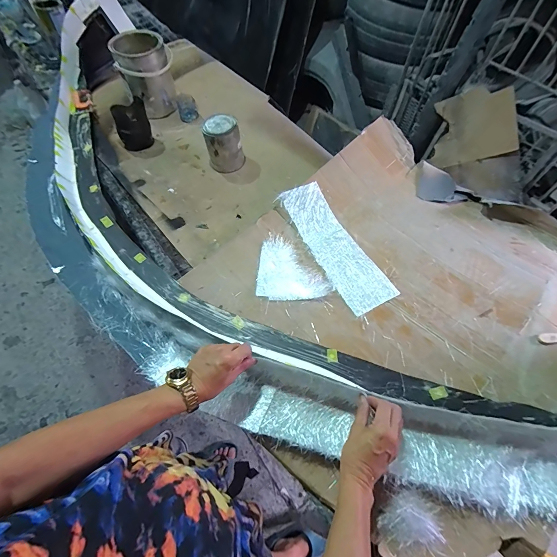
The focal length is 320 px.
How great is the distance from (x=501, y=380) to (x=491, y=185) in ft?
3.998

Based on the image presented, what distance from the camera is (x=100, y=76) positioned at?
1190 millimetres

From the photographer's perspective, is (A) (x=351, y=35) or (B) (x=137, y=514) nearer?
(B) (x=137, y=514)

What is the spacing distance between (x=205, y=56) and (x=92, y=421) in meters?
1.419

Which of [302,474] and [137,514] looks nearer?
[137,514]

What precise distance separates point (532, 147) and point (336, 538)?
1.642 m

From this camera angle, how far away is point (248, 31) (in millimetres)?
1973

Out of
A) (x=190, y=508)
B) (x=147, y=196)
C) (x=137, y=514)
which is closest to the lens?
(x=137, y=514)

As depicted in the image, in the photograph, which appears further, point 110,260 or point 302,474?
point 110,260

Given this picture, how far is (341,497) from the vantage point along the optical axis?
437 mm

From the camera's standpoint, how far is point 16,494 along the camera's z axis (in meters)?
0.335

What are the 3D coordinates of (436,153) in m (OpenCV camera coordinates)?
(0.756, -0.596, 1.521)

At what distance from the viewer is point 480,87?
1.333 m

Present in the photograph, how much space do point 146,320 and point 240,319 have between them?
0.200 m

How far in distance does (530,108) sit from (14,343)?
99.61 inches

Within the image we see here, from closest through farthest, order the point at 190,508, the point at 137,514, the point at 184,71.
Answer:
1. the point at 137,514
2. the point at 190,508
3. the point at 184,71

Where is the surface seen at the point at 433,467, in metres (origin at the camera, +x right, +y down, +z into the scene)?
(0.249, 0.303, 0.511)

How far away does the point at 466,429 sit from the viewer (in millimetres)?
521

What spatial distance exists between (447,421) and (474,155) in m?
1.332

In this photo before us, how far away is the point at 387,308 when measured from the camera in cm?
71.4

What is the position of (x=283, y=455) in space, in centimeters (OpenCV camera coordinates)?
(0.9, 31.2, 56.1)

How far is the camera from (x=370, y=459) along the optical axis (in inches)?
17.85

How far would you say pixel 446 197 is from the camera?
889mm
